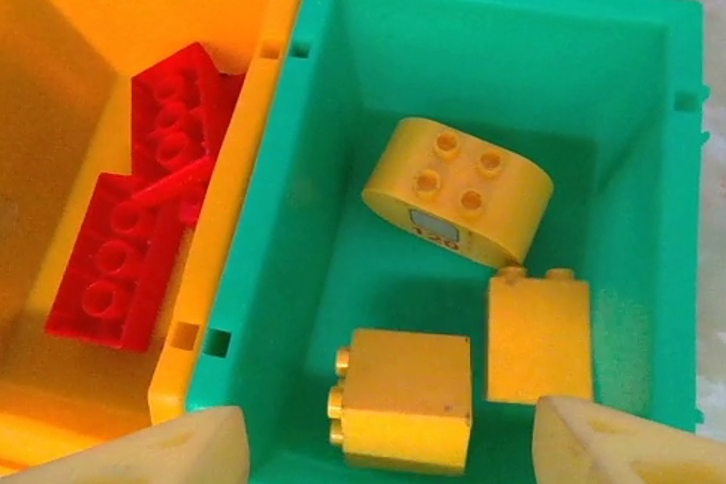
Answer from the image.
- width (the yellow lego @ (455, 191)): 6 cm
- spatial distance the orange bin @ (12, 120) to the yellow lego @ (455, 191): 17 cm
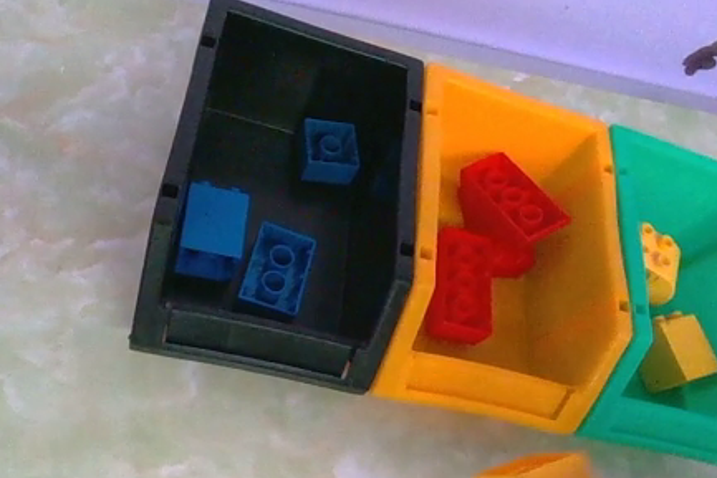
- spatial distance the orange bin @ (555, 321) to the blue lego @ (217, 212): 20 cm
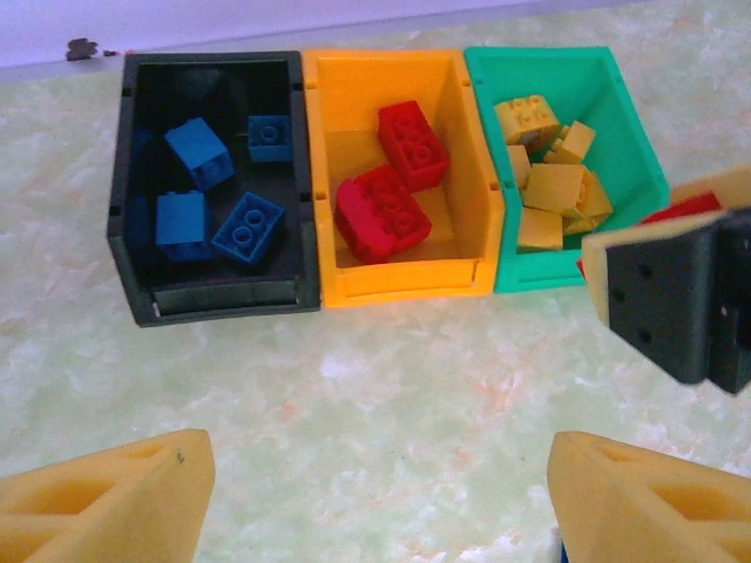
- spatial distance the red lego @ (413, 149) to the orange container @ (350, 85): 7 cm
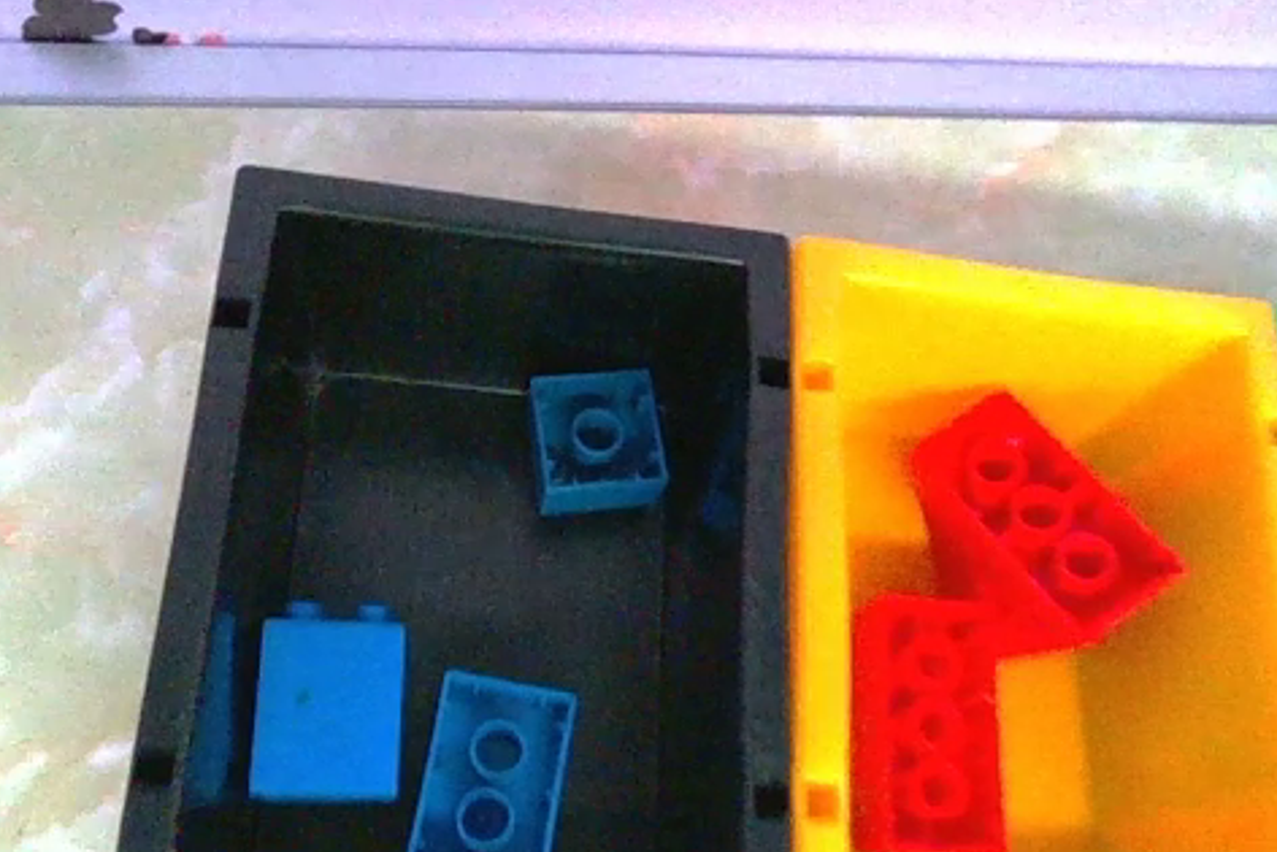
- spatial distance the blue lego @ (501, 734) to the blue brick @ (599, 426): 8 cm
